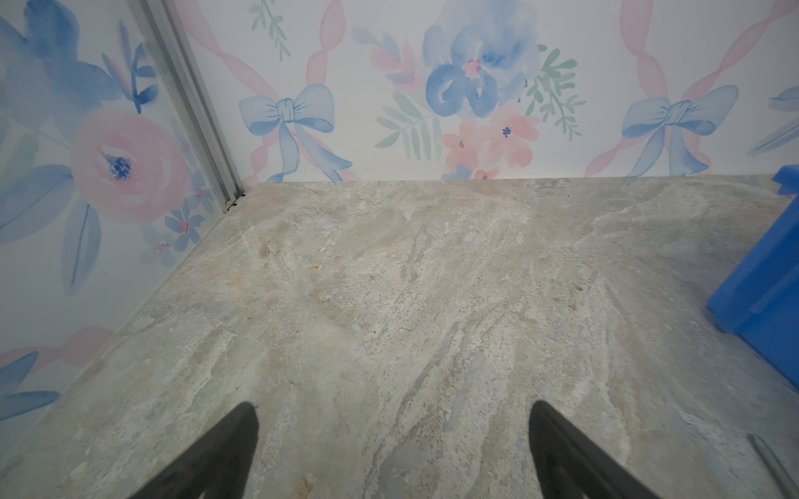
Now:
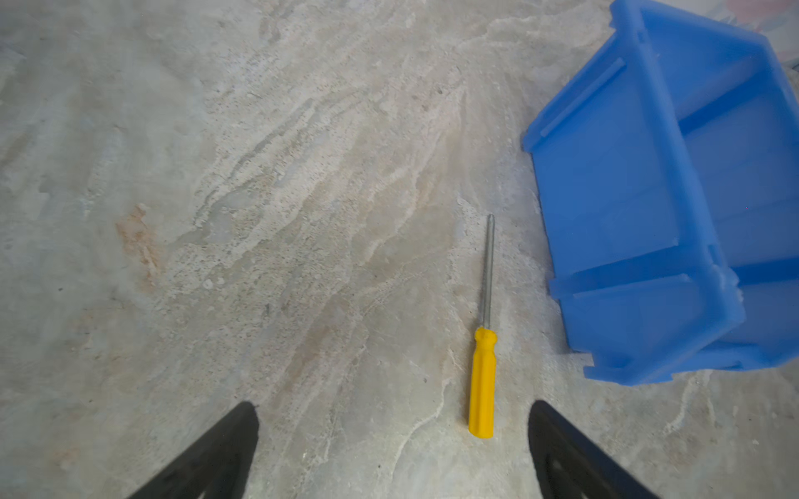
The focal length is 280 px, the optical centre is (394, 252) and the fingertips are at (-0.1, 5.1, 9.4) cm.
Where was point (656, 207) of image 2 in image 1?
out of view
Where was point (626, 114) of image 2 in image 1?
out of view
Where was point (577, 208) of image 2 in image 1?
out of view
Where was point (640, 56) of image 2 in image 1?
out of view
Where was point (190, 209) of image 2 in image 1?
[358, 476]
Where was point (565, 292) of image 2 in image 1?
out of view
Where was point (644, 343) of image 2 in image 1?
out of view
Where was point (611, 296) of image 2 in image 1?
out of view
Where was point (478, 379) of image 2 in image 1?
out of view
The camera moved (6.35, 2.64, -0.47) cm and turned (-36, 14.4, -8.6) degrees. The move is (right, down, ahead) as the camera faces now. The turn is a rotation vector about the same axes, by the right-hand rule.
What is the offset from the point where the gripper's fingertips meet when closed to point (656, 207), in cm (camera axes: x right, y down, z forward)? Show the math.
Same point in image 1: out of view, so can't triangulate
Depth ≈ 16.4 cm
Right of the camera = (x - centre x) · depth / focal length = (656 - 394) · 16.4 / 280 = 15.3 cm
Down from the camera = (y - centre y) · depth / focal length = (207 - 252) · 16.4 / 280 = -2.6 cm
From the fingertips = (right, down, depth) - fingertips = (15.3, -2.6, 16.4) - (-0.1, 5.1, 9.4) = (15.4, -7.7, 7.0) cm
Between the fingers? no
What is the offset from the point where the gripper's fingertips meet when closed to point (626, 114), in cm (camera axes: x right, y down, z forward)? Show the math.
Same point in image 1: out of view, so can't triangulate
Depth ≈ 18.2 cm
Right of the camera ≈ 15.2 cm
Down from the camera ≈ -8.4 cm
From the fingertips = (right, down, depth) - fingertips = (15.2, -8.4, 18.2) - (-0.1, 5.1, 9.4) = (15.3, -13.5, 8.8) cm
Between the fingers? no
